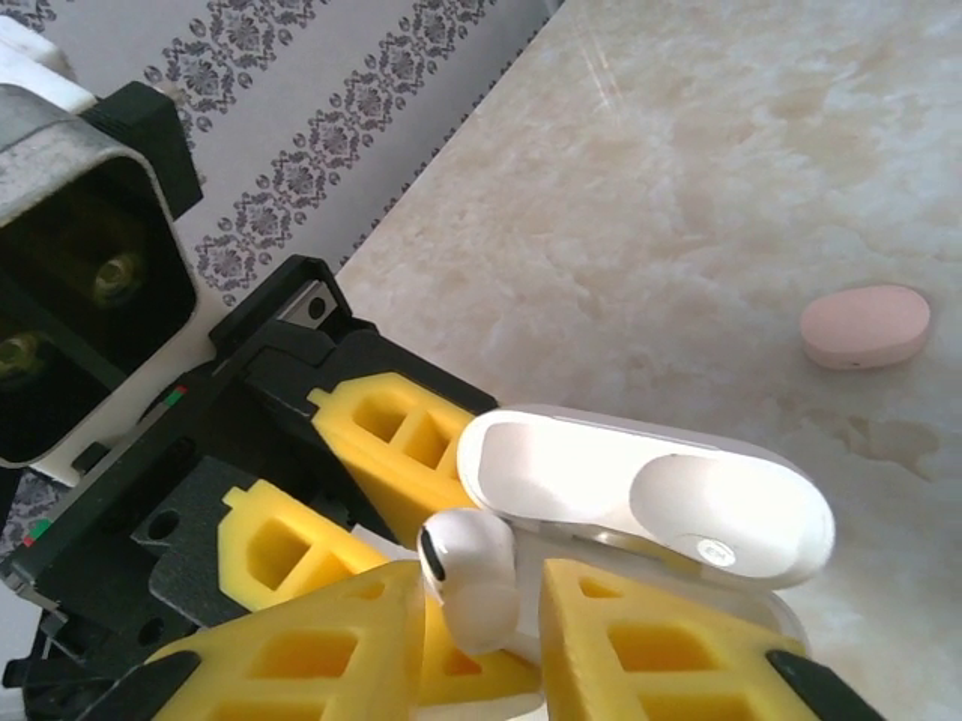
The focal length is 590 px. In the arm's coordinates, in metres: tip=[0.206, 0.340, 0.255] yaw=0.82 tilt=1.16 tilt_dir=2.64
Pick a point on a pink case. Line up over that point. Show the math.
Pink case: at (865, 326)
Where the gripper would land: (485, 590)
Gap right in the image ≈ 0.106 m
Gap up in the image ≈ 0.173 m
Image right, in the arm's axes = (cos(yaw), sin(yaw)) = (cos(0.82), sin(0.82)) = (0.682, 0.731)
Image up, in the arm's axes = (-sin(yaw), cos(yaw)) = (-0.731, 0.682)
Move = gap right × image right + gap up × image up = 0.106 × (0.682, 0.731) + 0.173 × (-0.731, 0.682) = (-0.054, 0.195) m
Target = tip + move = (0.206, 0.340) + (-0.054, 0.195) = (0.152, 0.535) m
Distance to move = √((-0.054)² + 0.195²) = 0.202 m
Lined up before the move (within 0.02 m)? 0.202 ≥ 0.02, so no
